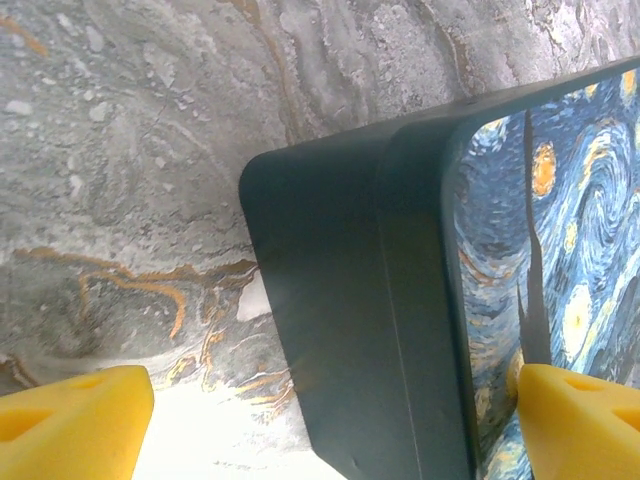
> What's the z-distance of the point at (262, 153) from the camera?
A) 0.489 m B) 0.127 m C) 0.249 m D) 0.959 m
B
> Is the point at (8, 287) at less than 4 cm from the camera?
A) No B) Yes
A
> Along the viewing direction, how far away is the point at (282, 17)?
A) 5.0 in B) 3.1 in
A
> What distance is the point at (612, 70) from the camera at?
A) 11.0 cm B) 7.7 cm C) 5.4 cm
A
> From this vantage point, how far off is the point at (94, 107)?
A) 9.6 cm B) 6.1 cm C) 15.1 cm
A
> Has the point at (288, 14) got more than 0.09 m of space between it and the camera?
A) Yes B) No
A
